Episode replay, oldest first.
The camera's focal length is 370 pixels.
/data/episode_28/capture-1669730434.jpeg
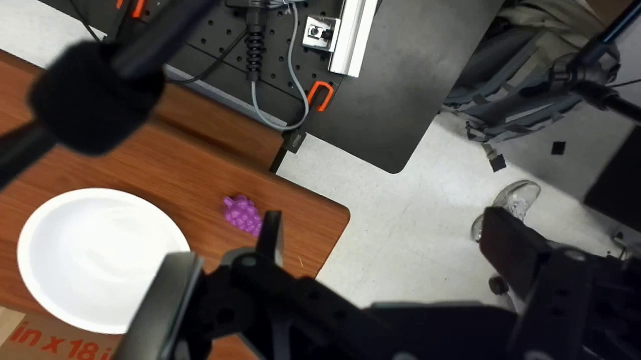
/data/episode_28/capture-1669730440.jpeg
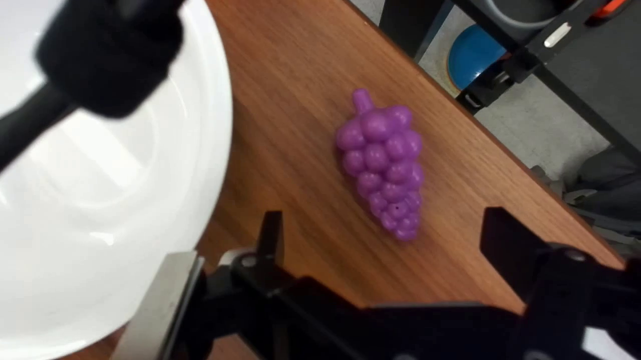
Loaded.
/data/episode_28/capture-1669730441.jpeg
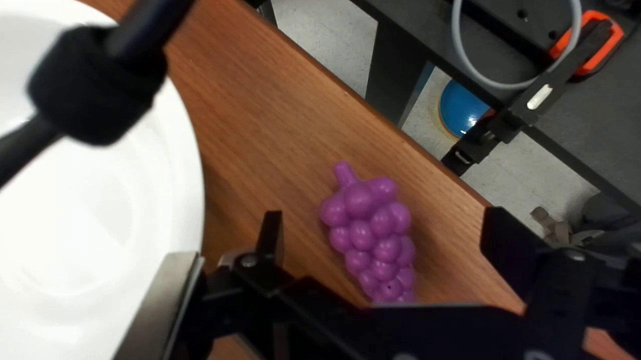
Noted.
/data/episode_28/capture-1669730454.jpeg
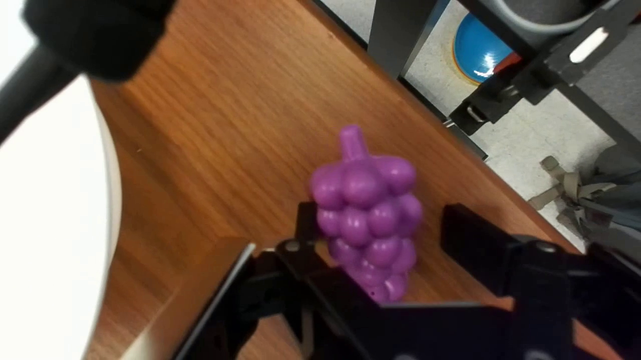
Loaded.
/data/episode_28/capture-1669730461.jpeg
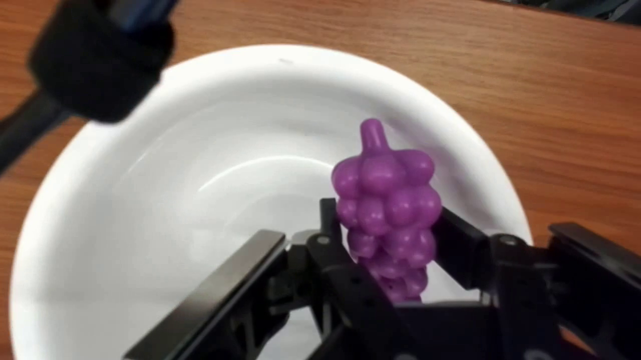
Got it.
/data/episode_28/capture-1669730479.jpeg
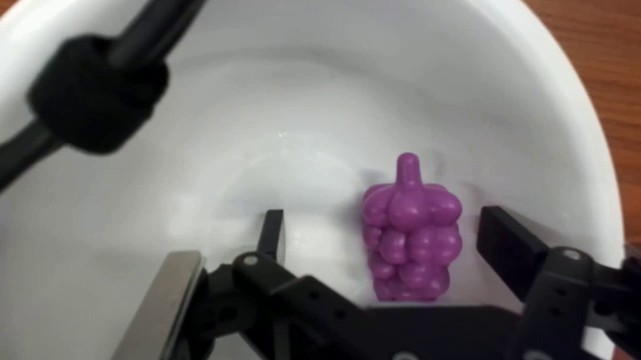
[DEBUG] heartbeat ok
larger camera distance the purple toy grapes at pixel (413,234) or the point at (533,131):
The purple toy grapes at pixel (413,234).
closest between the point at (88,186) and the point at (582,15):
The point at (88,186).
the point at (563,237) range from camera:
12.4 cm.
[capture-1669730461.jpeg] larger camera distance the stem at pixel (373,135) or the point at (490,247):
The stem at pixel (373,135).
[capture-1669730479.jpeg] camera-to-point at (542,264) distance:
12.0 cm.
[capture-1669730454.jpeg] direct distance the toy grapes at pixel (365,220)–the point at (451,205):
4.4 cm.
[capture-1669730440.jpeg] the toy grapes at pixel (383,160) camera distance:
18.7 cm.
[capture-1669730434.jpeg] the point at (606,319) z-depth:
11.4 cm.
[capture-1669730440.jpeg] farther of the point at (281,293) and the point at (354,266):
The point at (354,266).
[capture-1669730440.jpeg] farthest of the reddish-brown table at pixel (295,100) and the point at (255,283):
The reddish-brown table at pixel (295,100).
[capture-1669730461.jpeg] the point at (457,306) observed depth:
9.7 cm.
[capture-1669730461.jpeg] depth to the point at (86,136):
14.1 cm.
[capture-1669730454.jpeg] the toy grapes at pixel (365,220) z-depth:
14.0 cm.
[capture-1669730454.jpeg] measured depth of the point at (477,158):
17.0 cm.
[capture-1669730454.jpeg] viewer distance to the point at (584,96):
20.8 cm.
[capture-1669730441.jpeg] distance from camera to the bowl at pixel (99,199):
22.2 cm.
